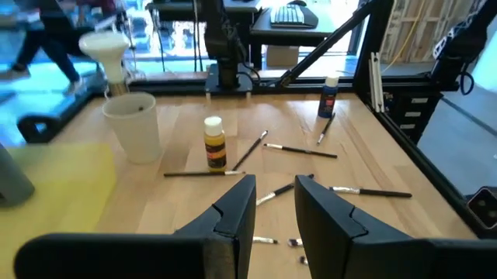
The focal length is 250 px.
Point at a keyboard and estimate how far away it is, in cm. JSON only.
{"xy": [292, 15], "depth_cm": 110.2}
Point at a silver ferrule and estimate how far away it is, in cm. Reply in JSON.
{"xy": [262, 200], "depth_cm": 39.1}
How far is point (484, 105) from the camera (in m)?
2.393
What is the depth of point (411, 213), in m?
0.376
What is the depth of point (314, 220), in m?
0.079
